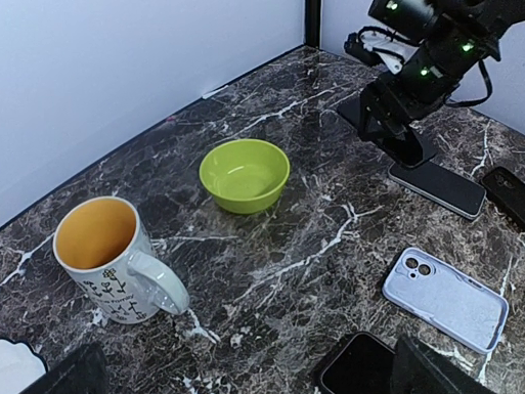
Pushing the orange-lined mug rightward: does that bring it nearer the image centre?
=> yes
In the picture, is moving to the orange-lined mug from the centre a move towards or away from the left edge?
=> towards
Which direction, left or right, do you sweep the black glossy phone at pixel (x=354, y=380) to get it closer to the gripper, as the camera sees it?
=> left
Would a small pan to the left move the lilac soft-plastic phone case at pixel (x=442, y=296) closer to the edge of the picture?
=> yes
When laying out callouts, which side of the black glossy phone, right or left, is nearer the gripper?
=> left
